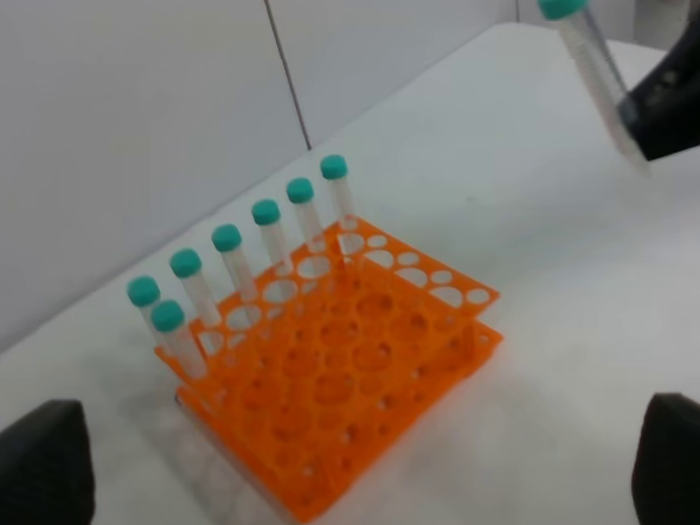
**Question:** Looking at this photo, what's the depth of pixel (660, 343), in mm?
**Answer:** Estimated at 459 mm.

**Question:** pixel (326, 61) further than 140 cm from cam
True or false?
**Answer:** false

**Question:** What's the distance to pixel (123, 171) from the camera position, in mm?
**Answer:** About 593 mm from the camera.

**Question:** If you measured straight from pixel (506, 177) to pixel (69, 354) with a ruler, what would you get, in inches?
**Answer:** About 15.2 in apart.

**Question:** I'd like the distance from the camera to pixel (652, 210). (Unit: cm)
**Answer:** About 57.1 cm from the camera.

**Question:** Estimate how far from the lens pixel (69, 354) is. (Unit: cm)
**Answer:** Estimated at 52.6 cm.

